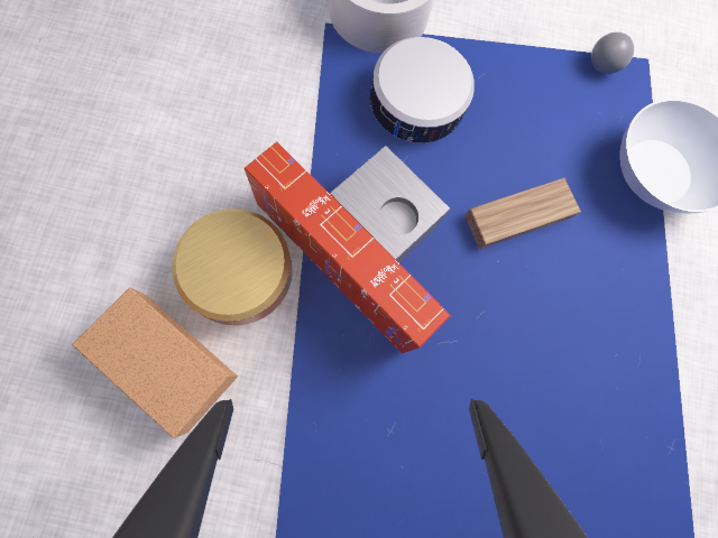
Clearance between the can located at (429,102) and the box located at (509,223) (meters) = 0.070 m
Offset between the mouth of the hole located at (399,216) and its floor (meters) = 0.009 m
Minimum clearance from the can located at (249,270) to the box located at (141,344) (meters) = 0.016 m
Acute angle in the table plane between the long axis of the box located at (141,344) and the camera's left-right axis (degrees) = 40 degrees
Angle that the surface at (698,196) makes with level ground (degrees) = 51 degrees
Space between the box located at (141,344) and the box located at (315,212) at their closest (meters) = 0.101 m
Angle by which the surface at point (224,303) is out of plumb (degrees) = 90 degrees
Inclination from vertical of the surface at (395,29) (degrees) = 0 degrees
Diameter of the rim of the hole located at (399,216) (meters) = 0.029 m
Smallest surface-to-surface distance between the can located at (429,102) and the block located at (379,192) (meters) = 0.034 m
